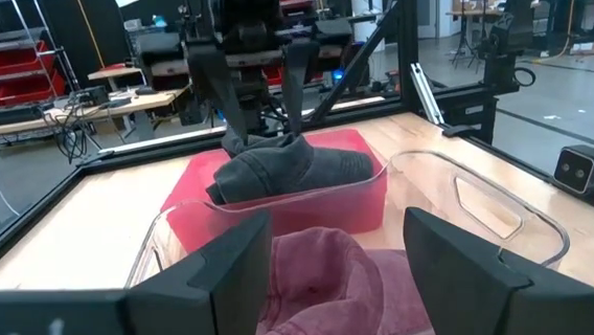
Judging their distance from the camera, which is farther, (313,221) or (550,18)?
(550,18)

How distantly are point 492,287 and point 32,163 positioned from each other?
13.630ft

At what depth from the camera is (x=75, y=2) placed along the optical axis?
11.277 ft

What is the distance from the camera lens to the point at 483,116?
2.478 feet

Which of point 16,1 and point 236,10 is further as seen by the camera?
point 16,1

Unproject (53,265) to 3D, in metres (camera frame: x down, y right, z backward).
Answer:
(0.125, -0.310, -0.440)

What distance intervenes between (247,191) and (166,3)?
3804 millimetres

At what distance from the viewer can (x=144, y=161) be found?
76.2cm

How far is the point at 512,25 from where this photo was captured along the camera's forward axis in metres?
0.640

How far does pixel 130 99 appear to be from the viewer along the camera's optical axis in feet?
6.585

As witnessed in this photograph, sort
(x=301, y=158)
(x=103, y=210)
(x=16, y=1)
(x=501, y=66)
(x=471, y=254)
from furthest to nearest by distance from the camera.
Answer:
1. (x=16, y=1)
2. (x=501, y=66)
3. (x=103, y=210)
4. (x=301, y=158)
5. (x=471, y=254)

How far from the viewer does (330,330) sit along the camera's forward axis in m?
0.219

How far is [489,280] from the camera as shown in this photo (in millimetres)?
62

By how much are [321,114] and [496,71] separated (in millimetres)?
395

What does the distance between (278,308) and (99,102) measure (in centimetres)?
213.0

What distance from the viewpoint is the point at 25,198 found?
2597 millimetres

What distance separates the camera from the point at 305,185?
39.0 cm

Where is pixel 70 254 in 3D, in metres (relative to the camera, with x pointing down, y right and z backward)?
(0.116, -0.301, -0.457)

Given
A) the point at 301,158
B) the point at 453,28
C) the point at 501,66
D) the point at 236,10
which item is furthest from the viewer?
the point at 453,28

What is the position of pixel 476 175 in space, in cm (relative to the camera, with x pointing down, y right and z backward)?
(1.1, 26.0, -47.9)

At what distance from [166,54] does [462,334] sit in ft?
0.903

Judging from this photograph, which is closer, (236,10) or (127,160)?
(236,10)

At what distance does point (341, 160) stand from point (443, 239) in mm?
347
